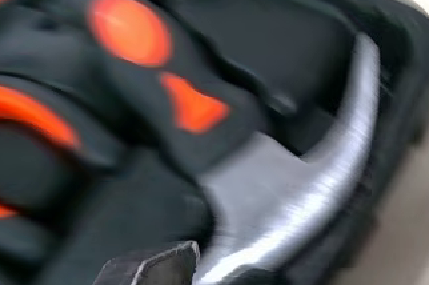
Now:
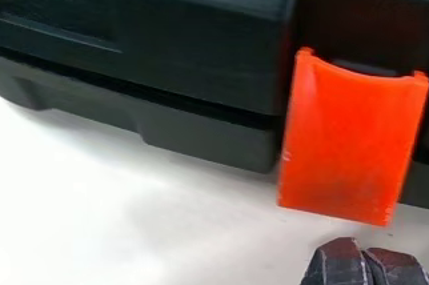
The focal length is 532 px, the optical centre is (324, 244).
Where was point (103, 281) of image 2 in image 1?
out of view
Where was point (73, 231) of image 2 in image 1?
out of view
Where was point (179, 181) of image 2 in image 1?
out of view
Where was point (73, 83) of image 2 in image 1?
out of view
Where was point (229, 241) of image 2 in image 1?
out of view
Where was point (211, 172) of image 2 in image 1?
out of view
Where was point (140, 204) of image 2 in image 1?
out of view
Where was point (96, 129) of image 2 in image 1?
out of view
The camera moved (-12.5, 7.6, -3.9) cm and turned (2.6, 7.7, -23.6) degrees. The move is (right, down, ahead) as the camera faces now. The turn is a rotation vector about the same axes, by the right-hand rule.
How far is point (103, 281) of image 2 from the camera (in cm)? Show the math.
In image 1: out of view, so can't triangulate
Estimated depth ≈ 13.2 cm
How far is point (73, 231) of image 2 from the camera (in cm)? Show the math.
In image 1: out of view, so can't triangulate
Estimated depth ≈ 13.7 cm
